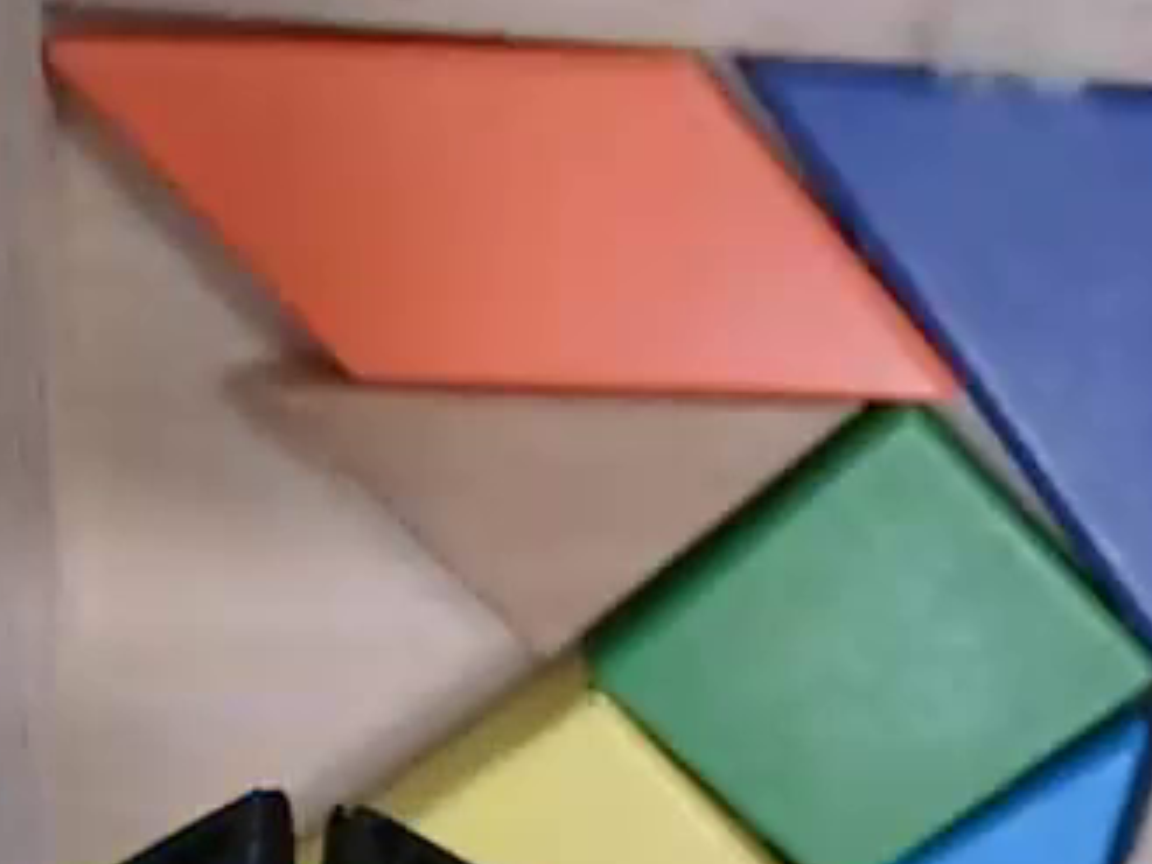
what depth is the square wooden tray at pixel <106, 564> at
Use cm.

~17.5 cm

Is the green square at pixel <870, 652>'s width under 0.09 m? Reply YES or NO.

YES

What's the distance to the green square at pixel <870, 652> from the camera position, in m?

~0.163 m

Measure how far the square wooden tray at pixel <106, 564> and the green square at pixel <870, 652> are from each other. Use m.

~0.082 m

